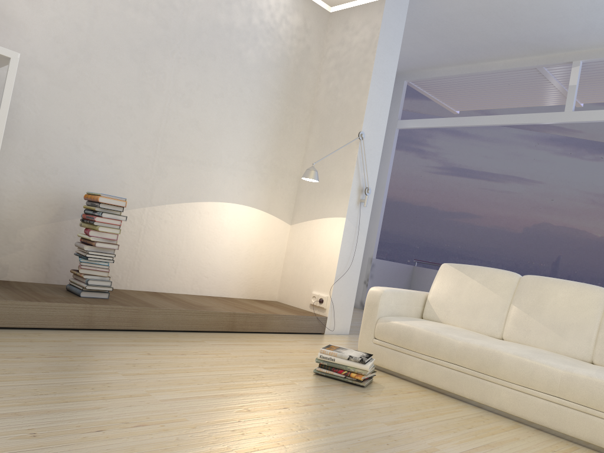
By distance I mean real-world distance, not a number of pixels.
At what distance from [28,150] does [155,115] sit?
1.00 meters

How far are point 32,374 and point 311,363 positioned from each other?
1.76 m

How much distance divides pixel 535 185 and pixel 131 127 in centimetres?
922

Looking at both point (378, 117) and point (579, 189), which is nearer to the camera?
point (378, 117)

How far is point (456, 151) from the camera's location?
11052 mm

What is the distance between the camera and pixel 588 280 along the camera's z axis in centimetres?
1069

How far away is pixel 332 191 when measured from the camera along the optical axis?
498cm

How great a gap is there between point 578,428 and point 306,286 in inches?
108

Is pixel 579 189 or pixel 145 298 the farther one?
pixel 579 189

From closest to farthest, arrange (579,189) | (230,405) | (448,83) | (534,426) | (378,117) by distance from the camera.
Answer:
(230,405) < (534,426) < (378,117) < (448,83) < (579,189)

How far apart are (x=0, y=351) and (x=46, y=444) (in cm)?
107

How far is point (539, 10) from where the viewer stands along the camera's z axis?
5381mm

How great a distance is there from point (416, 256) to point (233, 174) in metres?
7.04

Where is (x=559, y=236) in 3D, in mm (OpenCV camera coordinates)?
(5309, 201, 10786)

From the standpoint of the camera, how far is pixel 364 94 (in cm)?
490

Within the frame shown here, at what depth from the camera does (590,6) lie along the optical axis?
513 cm

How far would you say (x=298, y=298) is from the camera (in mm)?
5081

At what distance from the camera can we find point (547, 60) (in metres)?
6.35

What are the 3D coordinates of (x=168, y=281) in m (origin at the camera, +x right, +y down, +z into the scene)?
(-1.12, 0.46, 4.40)

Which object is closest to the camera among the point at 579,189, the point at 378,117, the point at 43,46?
the point at 43,46

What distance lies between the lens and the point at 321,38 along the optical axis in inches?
211

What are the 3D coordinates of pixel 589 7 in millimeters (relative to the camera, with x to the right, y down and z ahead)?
(2835, -2154, 5156)

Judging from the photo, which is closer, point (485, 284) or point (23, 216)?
point (23, 216)
